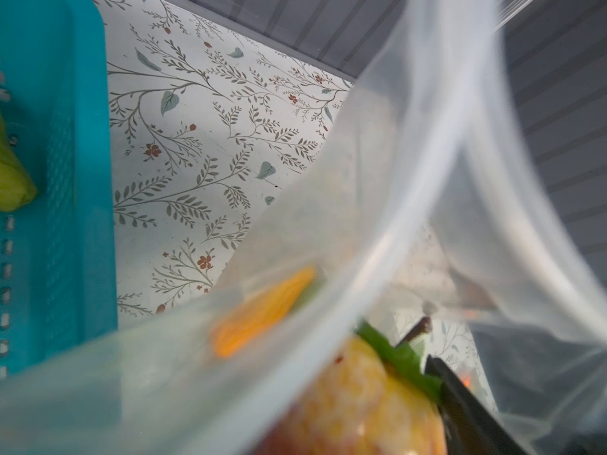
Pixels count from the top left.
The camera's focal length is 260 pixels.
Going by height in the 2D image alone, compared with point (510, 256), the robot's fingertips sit lower.
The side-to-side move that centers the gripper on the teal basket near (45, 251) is 20.8 cm left.
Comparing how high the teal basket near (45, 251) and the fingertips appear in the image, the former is higher.
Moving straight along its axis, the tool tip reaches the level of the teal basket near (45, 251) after 9.6 cm.
